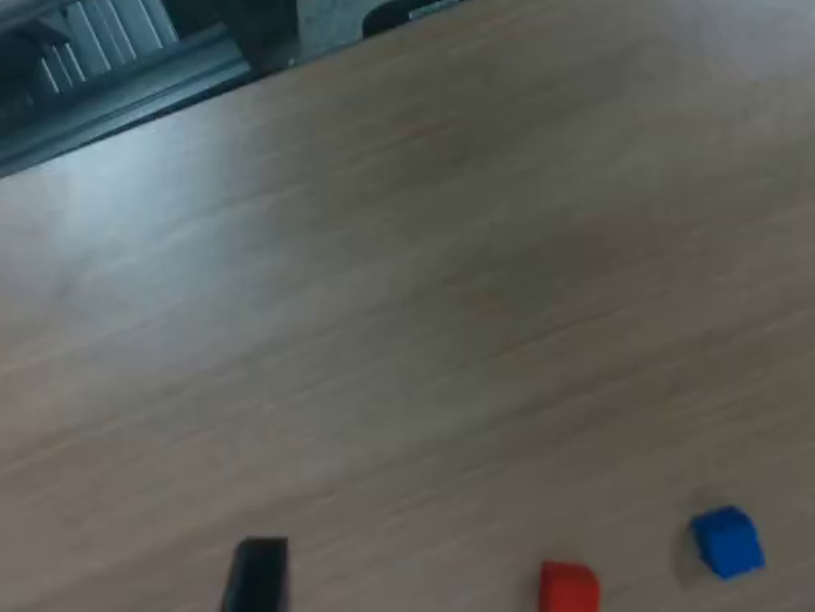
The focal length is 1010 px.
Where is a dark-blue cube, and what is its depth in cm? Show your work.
Position in the image: (726, 536)
Edges: (699, 552), (756, 533)
Size in pixels = sqrt((756 - 699)^2 + (552 - 533)^2) = 60 px
Actual size ≈ 3.1 cm
Depth = focal length * actual size / size in pixels = 1010 * 3.1 / 60 = 52.2 cm
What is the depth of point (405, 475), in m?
0.544
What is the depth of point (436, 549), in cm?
54.7
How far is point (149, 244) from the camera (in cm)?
53.2
